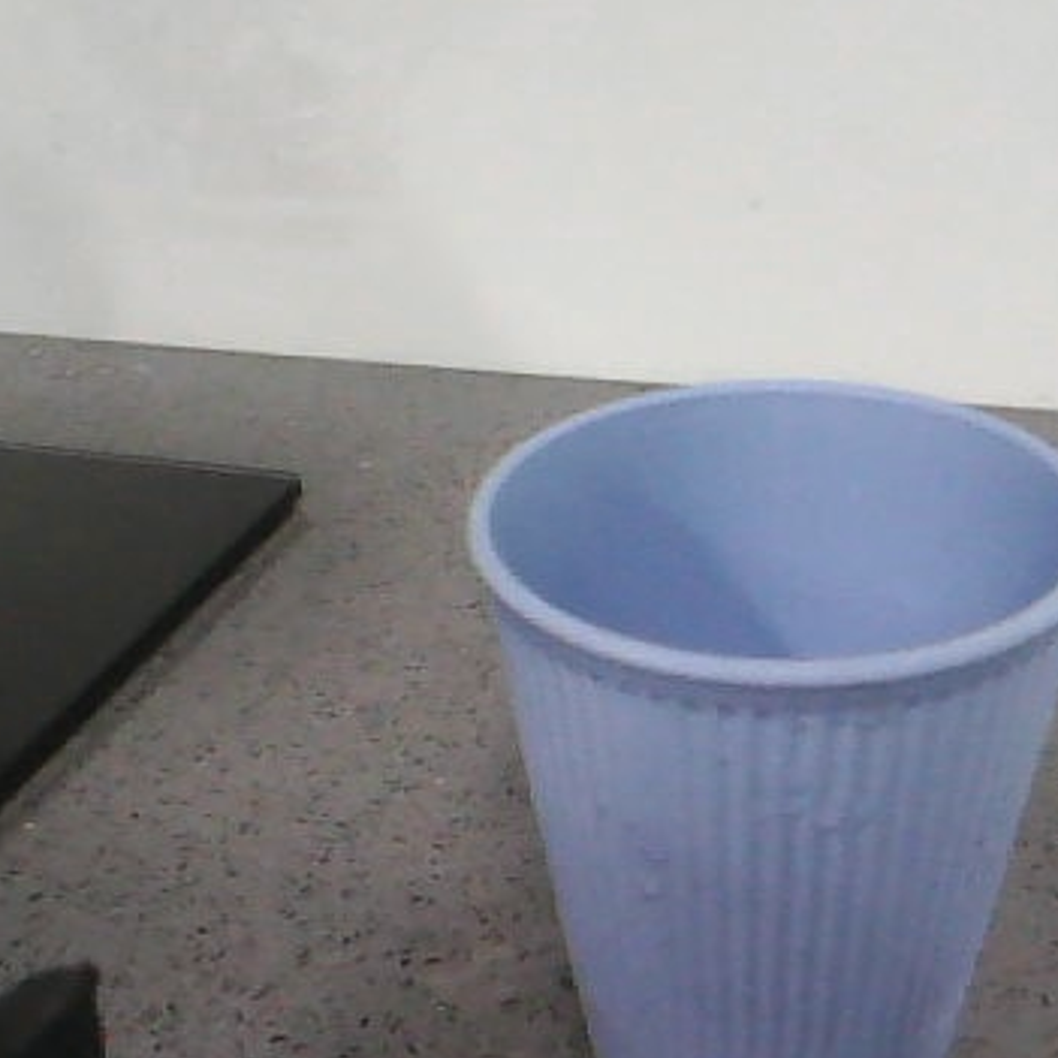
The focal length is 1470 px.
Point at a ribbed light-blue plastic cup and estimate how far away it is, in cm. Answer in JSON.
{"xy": [788, 598], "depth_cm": 23.8}
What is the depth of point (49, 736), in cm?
33.5
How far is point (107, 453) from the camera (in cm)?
45.2
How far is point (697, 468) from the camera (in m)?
0.23
